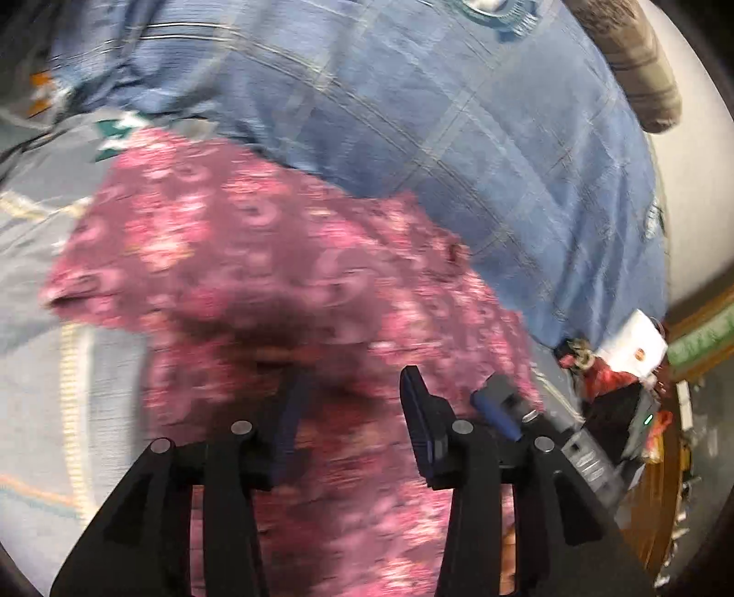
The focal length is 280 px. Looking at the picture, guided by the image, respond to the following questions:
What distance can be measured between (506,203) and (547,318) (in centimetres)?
29.1

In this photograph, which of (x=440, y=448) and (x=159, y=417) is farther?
(x=159, y=417)

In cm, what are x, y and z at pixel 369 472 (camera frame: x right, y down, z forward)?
(0.4, 11.0, 16.0)

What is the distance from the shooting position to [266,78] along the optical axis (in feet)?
0.66

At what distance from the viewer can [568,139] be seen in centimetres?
26.1

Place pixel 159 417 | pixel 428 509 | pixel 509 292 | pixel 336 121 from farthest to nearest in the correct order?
1. pixel 509 292
2. pixel 336 121
3. pixel 428 509
4. pixel 159 417

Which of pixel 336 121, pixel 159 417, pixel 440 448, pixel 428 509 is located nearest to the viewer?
pixel 440 448

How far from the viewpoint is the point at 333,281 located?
0.732 ft

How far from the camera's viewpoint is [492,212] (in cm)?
34.4

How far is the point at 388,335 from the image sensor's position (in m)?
0.23

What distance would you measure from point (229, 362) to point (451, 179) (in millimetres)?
313

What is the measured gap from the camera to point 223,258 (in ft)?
0.56

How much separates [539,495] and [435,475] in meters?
0.03

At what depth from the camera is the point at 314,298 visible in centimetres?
20.3

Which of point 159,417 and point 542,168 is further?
point 542,168

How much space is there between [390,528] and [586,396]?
27.13 inches

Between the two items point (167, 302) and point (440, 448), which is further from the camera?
point (167, 302)

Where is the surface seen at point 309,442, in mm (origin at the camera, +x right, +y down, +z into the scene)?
(-32, 83, 151)

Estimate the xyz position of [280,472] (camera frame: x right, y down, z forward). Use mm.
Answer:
(-24, 50, 70)

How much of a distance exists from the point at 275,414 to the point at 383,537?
5.42 inches

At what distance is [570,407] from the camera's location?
46.6 cm

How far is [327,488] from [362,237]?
218 mm

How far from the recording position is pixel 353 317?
21.9 cm
